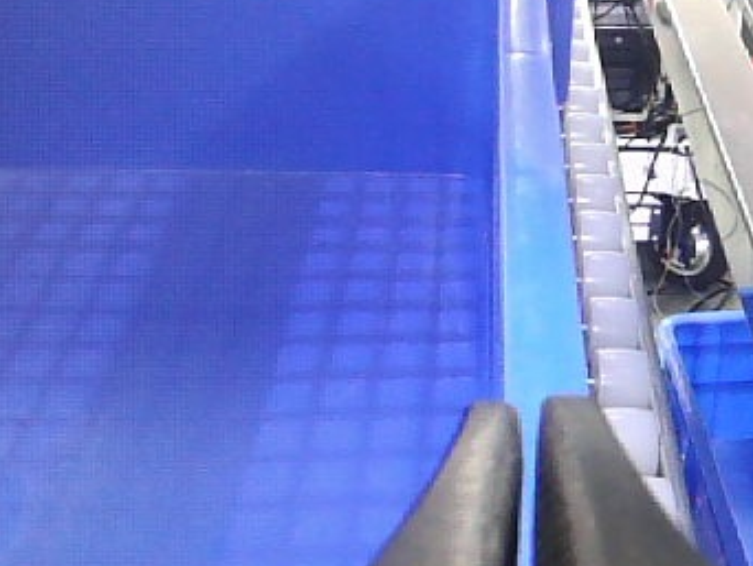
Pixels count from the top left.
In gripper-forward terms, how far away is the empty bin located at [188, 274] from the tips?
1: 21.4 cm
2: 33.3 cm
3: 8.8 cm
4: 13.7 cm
2
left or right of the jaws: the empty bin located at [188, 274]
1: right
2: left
2
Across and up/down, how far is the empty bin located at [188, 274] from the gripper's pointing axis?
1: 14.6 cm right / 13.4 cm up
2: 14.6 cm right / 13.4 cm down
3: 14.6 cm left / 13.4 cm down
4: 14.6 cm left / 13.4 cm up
3
